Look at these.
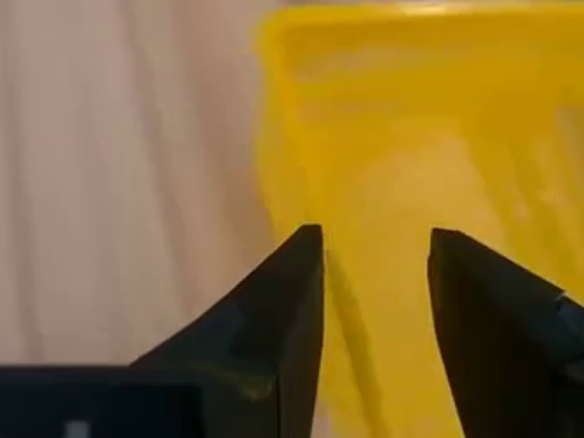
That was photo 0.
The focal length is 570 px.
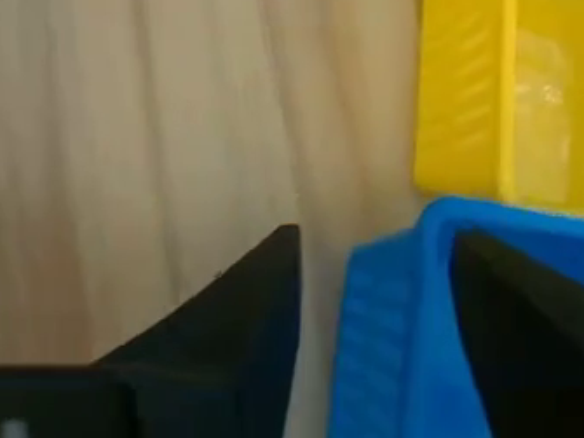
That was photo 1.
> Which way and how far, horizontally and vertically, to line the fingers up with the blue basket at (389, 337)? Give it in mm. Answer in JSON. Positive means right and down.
{"right_mm": 3, "down_mm": 29}
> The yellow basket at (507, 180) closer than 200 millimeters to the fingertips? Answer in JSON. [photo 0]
{"estimate": true}
